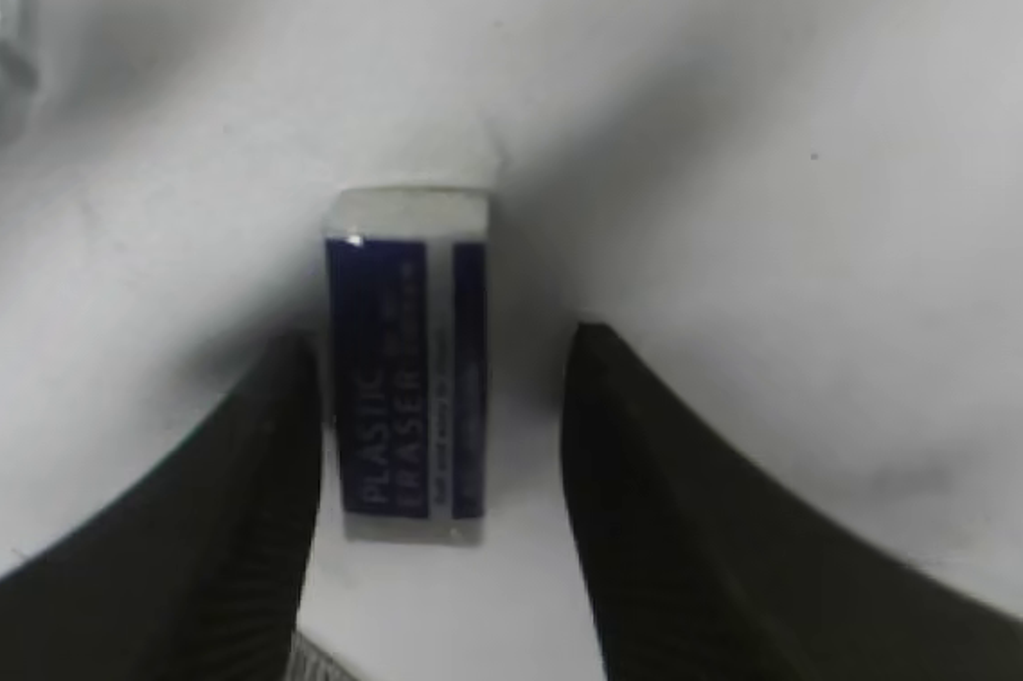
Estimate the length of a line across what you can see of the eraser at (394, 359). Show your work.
Real size: about 2.0 cm
Endpoints: (333, 359), (488, 359)
Size in pixels = 488 - 333 = 155 px
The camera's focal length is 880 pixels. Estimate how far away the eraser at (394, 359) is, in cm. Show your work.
Distance from the camera = focal length * real size / size in pixels = 880 * 2.0 / 155 = 11.4 cm
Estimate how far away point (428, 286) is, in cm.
10.8
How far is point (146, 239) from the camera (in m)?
0.118
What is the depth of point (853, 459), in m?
0.126
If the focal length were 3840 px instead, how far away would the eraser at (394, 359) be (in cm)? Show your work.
Distance from the camera = focal length * real size / size in pixels = 3840 * 2.0 / 155 = 49.5 cm
